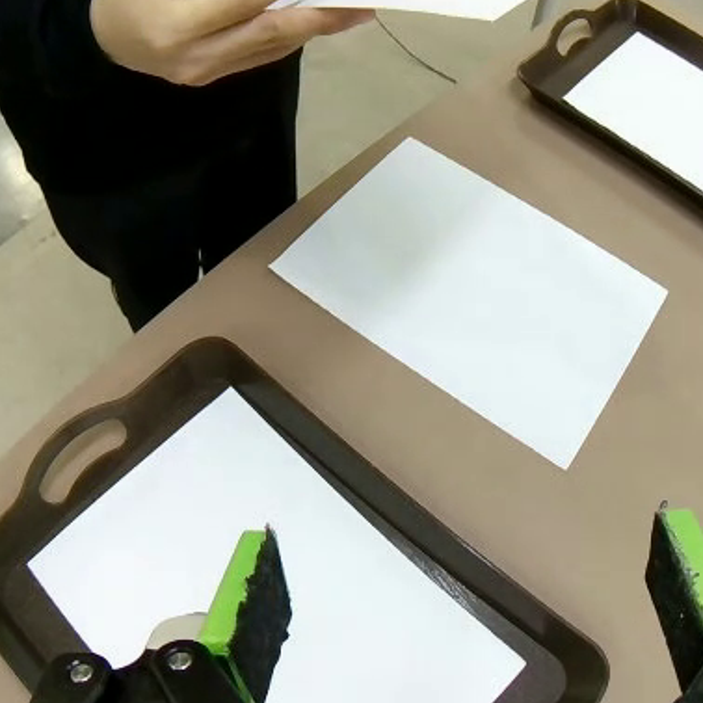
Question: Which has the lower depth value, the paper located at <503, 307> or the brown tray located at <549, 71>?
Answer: The paper, it seems.

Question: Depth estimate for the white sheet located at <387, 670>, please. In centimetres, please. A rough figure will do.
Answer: Estimated at 41 centimetres.

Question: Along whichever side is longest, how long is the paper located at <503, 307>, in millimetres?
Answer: Roughly 292 millimetres.

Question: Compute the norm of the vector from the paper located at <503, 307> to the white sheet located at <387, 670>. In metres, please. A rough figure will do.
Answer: They're about 0.31 metres apart.

